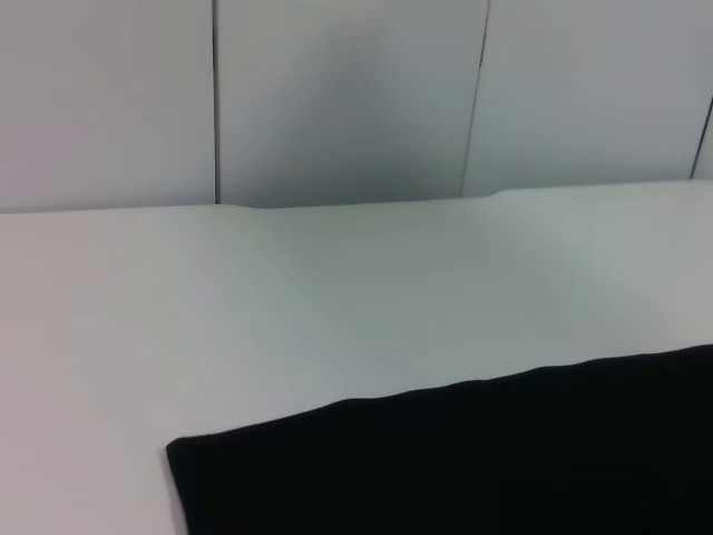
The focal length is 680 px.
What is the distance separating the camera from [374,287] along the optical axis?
2.065 ft

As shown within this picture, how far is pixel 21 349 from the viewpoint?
0.491m

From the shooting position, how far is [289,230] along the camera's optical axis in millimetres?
741

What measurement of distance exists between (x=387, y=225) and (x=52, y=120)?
1.214 feet

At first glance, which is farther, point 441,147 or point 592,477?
point 441,147

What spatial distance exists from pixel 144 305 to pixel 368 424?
228mm

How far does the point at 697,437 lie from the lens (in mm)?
462

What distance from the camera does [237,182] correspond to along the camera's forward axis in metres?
0.810

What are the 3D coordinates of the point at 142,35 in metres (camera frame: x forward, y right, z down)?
(0.705, -0.213, -0.244)

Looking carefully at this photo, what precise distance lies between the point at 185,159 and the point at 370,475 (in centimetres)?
49.0

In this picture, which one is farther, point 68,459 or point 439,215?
point 439,215

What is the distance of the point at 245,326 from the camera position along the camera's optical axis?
0.547m

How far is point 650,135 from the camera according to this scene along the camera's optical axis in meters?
1.023

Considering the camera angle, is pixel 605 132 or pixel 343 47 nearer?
pixel 343 47

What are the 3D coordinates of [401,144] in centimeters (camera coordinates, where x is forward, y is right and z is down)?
(87.1, 6.7, -16.3)

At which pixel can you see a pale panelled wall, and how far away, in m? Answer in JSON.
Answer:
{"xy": [334, 99], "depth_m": 0.812}

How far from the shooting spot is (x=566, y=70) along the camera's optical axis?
919 mm

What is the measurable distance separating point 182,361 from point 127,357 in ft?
0.128
